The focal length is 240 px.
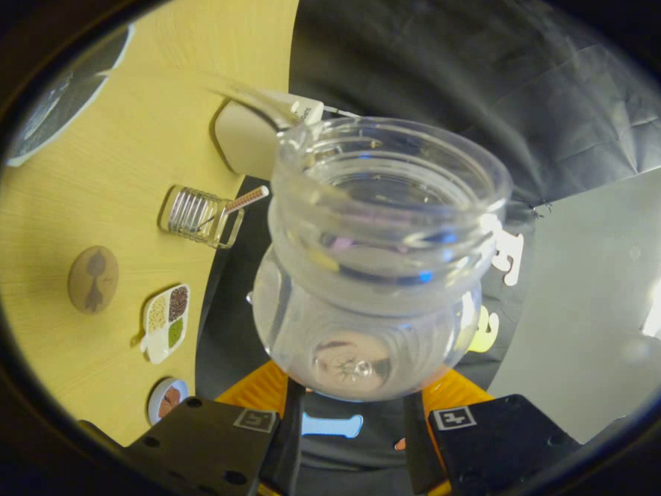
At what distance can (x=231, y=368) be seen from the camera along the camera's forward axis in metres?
0.637

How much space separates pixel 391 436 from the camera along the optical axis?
0.662 m

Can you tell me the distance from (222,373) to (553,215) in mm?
1860

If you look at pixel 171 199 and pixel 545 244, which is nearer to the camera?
pixel 171 199

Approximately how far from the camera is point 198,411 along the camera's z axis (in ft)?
0.191

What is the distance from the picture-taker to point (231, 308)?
0.684 meters

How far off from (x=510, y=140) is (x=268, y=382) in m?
1.275

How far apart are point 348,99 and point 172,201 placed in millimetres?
869

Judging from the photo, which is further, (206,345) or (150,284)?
(206,345)

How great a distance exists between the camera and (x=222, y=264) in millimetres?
709

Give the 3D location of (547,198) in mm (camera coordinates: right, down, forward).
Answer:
(1283, -361, 1008)

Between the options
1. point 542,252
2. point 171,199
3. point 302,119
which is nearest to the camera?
point 171,199

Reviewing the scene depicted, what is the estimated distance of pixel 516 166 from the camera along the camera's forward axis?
90.9 cm

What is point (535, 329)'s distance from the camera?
877 millimetres

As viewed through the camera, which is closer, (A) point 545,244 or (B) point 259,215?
(B) point 259,215

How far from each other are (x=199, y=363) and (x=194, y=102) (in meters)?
0.780

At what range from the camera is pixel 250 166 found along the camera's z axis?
0.464 m

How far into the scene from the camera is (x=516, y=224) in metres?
1.045

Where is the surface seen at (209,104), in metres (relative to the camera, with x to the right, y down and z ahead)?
(-0.202, -0.261, 0.292)

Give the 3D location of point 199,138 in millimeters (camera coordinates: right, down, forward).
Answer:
(-219, -202, 319)

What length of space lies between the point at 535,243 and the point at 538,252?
67 millimetres

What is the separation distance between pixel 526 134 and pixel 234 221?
1235 millimetres

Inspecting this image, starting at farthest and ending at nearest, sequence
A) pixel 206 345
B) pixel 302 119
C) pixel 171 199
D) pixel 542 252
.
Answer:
pixel 542 252, pixel 206 345, pixel 302 119, pixel 171 199
